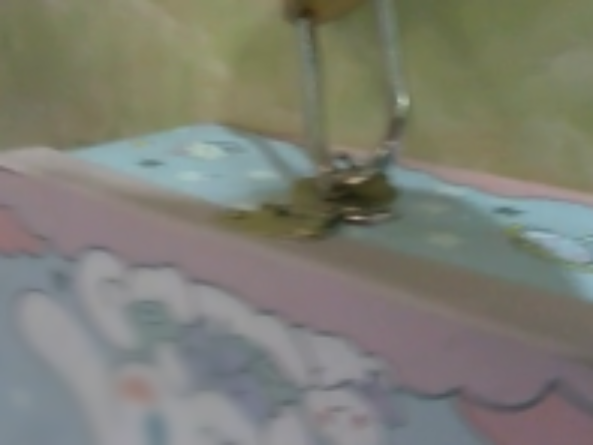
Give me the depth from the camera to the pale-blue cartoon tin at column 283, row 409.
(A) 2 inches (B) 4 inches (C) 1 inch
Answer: (B)
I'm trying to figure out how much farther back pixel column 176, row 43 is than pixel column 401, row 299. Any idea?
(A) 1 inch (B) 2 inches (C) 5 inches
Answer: (C)
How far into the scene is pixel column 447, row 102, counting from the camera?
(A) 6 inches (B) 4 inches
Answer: (A)
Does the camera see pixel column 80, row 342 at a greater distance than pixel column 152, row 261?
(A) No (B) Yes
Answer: (B)
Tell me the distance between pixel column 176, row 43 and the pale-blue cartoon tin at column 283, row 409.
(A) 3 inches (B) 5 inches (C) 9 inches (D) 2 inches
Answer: (B)
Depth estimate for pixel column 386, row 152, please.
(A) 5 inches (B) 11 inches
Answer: (A)
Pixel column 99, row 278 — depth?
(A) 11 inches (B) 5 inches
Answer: (B)
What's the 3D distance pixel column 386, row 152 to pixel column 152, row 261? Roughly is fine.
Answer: 2 inches.
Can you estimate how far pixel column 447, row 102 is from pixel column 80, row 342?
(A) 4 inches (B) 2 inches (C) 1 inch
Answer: (A)
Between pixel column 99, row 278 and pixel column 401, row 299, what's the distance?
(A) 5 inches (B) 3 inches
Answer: (B)
